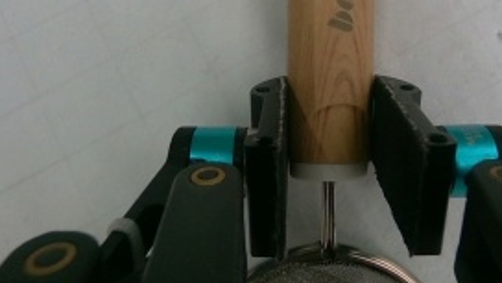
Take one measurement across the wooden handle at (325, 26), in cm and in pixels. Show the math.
Physical span ≈ 1.9 cm
Opposite edges: (288, 26), (373, 26)
Span in the image = 373 - 288 = 85 px
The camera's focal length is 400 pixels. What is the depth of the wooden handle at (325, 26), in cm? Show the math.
Distance from the camera = focal length × physical span / span in the image = 400 × 1.9 / 85 = 8.9 cm
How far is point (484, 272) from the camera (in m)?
0.06
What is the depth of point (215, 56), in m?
0.11
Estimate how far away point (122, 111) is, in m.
0.11
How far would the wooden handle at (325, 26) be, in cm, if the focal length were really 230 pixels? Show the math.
Distance from the camera = focal length × physical span / span in the image = 230 × 1.9 / 85 = 5.1 cm
